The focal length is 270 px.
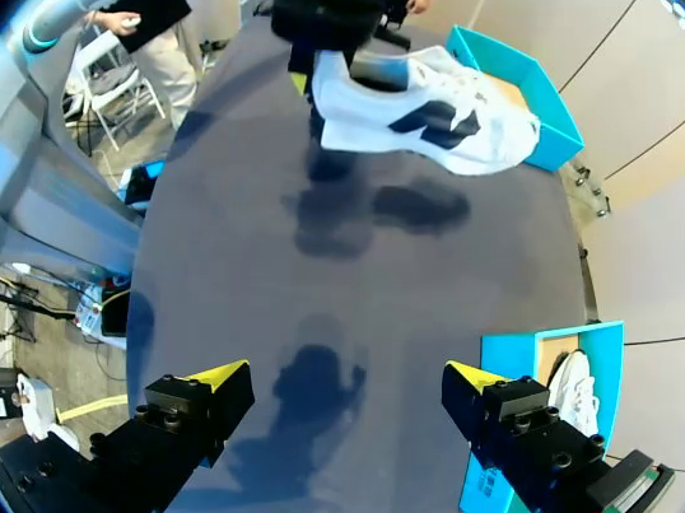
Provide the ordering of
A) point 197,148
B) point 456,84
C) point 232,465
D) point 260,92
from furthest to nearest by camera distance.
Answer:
point 260,92
point 197,148
point 232,465
point 456,84

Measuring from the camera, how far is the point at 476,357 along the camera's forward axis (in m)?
0.40

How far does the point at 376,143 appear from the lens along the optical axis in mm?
275

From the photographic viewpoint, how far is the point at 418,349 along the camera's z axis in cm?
39.8

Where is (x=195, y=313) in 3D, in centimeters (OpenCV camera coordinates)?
(-24.4, 9.2, 38.8)

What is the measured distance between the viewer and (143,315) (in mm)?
377

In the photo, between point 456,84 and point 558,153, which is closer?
point 456,84

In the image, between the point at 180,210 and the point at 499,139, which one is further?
the point at 180,210

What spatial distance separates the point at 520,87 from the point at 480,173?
70.2 cm

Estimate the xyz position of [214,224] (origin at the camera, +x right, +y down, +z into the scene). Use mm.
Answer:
(-224, -57, 431)

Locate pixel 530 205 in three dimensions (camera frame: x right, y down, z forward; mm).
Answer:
(424, -121, 493)

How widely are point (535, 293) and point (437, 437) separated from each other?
0.34 m

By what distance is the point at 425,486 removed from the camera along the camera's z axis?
0.33 metres

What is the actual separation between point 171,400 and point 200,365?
37.6cm

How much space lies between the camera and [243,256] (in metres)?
0.42

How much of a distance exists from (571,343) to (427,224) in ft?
1.42

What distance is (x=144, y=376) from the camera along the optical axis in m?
0.35

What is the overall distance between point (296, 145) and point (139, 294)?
41.0cm

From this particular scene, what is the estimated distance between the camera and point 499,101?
0.23m

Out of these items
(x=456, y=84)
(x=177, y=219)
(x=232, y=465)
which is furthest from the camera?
(x=177, y=219)

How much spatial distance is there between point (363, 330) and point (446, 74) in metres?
0.36

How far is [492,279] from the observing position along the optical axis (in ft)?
1.44

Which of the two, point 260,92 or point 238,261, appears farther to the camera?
point 260,92
